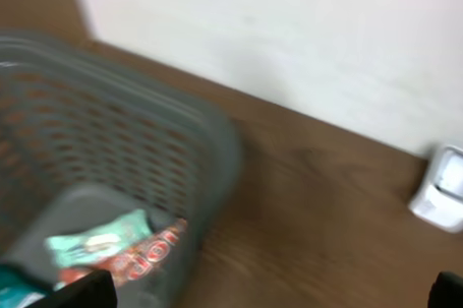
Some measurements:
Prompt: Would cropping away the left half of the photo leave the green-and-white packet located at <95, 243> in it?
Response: No.

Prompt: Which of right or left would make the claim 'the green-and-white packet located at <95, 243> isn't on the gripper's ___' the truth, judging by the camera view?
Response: Right.

